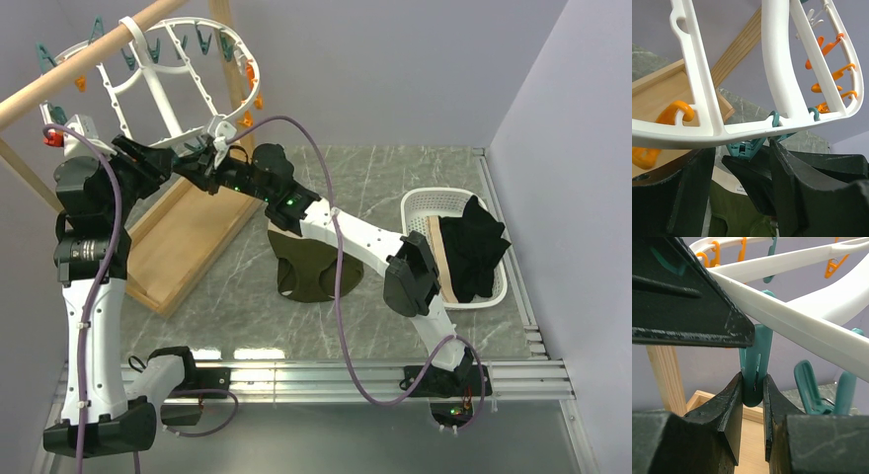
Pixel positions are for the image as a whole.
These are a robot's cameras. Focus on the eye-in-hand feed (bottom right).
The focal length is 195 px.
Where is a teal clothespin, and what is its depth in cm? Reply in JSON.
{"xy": [756, 355], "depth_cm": 11.9}
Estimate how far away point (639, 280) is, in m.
0.080
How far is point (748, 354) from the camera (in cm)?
11.9
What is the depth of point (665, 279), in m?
0.086
